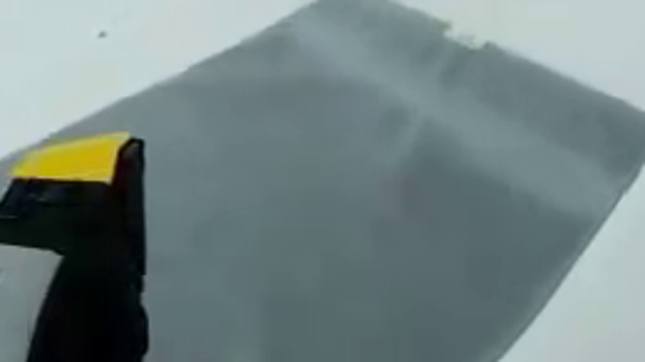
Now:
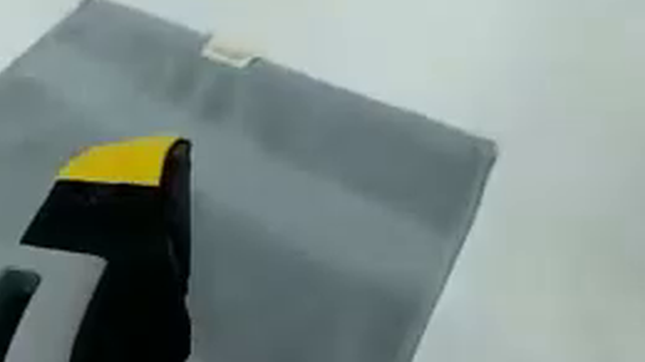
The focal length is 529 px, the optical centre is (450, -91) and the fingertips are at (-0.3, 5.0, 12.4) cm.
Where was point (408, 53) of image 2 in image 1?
[607, 51]
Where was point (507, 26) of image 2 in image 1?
out of view
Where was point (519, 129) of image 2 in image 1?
out of view
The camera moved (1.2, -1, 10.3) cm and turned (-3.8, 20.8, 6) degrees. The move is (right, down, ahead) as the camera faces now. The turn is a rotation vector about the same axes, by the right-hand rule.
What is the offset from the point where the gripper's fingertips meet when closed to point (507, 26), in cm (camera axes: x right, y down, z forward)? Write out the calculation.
Match in image 1: out of view, so can't triangulate
Depth by eye ~ 34.6 cm
Right of the camera ~ 3.8 cm
Down from the camera ~ 7.8 cm
From the fingertips = (right, down, depth) - fingertips = (3.8, 7.8, 34.6) - (-0.3, 5.0, 12.4) = (4.1, 2.8, 22.2) cm
Between the fingers? no
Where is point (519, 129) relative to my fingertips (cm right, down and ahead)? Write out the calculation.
Match in image 1: out of view, so can't triangulate
Depth by eye ~ 26.7 cm
Right of the camera ~ 3.8 cm
Down from the camera ~ 11.9 cm
From the fingertips = (right, down, depth) - fingertips = (3.8, 11.9, 26.7) - (-0.3, 5.0, 12.4) = (4.1, 6.9, 14.3) cm
Between the fingers? no
